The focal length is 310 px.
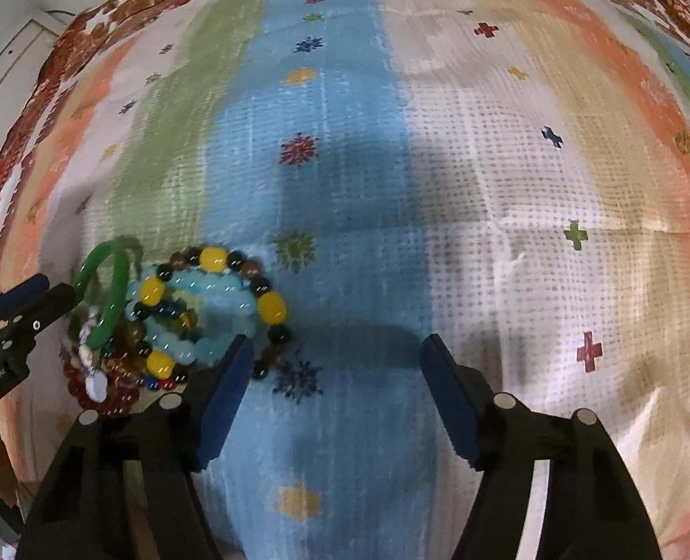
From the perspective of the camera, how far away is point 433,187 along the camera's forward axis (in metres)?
0.14

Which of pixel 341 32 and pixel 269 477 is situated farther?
pixel 341 32

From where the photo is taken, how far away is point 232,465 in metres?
0.12

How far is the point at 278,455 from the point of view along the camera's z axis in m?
0.12

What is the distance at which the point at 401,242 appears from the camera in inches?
5.26

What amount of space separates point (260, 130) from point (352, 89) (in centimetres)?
6.1

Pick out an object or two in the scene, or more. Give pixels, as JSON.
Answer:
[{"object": "pale blue bead bracelet", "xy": [219, 291]}]

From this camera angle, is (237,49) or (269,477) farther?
(237,49)

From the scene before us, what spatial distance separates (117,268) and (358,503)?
174mm

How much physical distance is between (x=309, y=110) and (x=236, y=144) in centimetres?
4.9

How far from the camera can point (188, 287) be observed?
5.73 inches

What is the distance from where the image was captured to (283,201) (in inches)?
5.85

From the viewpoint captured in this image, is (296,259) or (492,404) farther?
(296,259)

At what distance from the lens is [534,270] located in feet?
0.40

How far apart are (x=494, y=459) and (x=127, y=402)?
0.18 metres

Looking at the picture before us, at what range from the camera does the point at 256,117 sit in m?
0.17

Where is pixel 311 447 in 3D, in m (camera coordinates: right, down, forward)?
(-0.014, 0.073, 0.119)

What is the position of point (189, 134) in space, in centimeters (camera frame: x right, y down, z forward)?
(-10.8, -10.0, 17.5)
